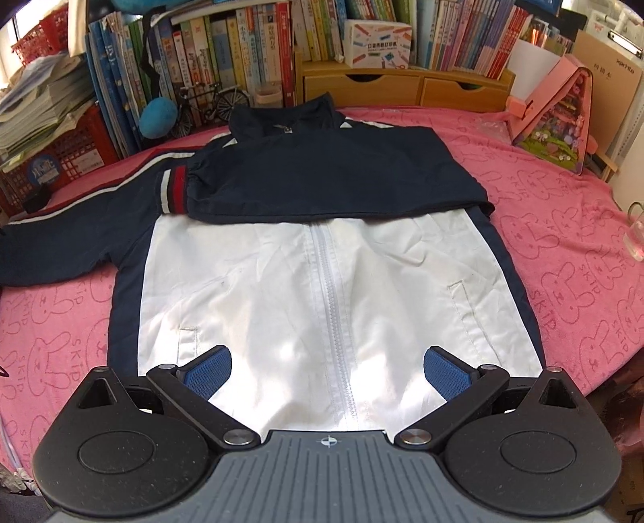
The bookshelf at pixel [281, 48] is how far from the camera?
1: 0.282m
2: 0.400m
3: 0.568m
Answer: 2
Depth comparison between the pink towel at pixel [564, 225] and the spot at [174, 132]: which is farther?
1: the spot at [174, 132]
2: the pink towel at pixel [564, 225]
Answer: 1
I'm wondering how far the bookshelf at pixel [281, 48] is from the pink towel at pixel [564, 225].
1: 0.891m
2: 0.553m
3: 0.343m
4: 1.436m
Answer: 2
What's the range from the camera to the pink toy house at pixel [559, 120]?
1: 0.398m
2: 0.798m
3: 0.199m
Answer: 1
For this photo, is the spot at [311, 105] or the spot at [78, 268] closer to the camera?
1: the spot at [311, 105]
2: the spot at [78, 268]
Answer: 2
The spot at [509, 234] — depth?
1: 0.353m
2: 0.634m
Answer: 1
